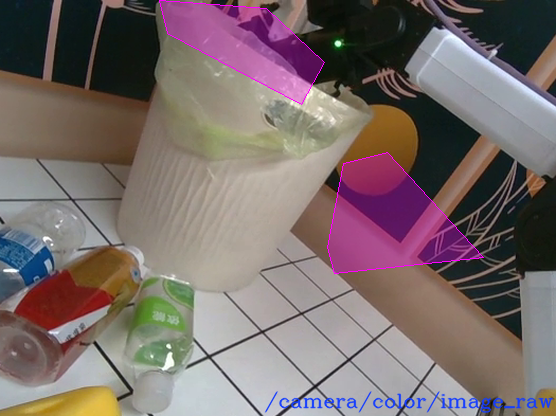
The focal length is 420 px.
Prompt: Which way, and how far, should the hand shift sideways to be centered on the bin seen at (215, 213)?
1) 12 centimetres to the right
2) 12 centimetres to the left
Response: 2) 12 centimetres to the left

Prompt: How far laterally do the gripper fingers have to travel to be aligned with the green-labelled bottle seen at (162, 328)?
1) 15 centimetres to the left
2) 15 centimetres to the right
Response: 1) 15 centimetres to the left

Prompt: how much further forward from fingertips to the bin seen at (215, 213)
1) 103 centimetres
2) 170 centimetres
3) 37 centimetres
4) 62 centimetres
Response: 3) 37 centimetres

